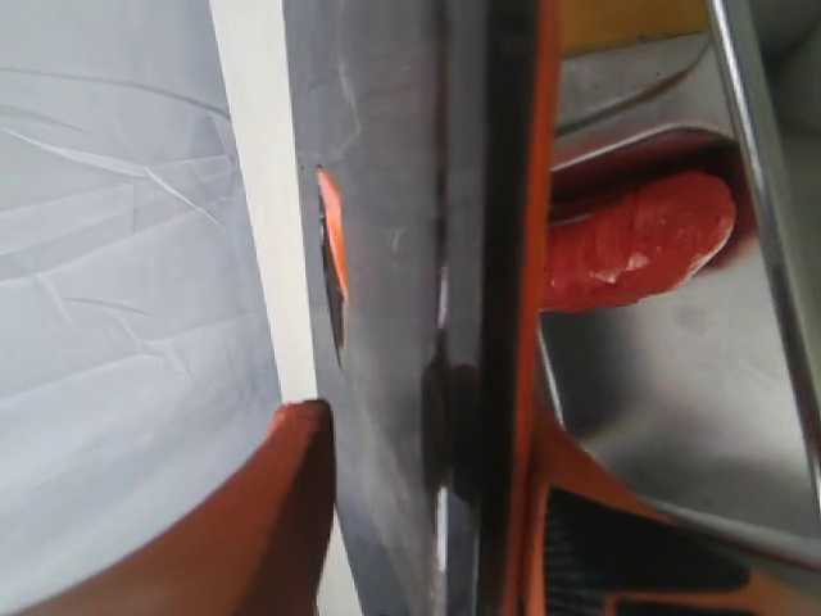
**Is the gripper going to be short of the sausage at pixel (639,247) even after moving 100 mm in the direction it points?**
No.

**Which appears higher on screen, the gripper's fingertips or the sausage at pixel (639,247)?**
In the photo, the sausage at pixel (639,247) appears higher than the gripper's fingertips.

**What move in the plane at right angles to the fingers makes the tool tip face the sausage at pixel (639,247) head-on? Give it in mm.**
Shift 58 mm right and 22 mm up.

